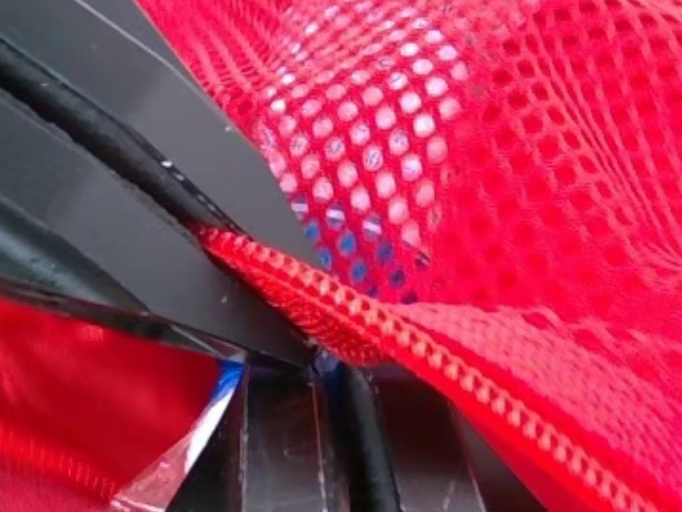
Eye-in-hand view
<question>Work out how far the spot at pixel (654, 196) is from the camera's viewpoint. Answer in inches. Use a full sentence.</question>
<answer>The scene depth at the spot at pixel (654, 196) is 5 inches.</answer>
<question>How far does the camera sit from the spot at pixel (96, 315)? Answer in inches. Use a full sentence.</question>
<answer>The distance between the camera and the spot at pixel (96, 315) comes out to 3 inches.</answer>
<question>Which is at a greater distance from the camera, the spot at pixel (233, 195) or the spot at pixel (496, 80)? Use a full sentence.</question>
<answer>Of the spot at pixel (233, 195) and the spot at pixel (496, 80), the one farther from the camera is the spot at pixel (496, 80).</answer>
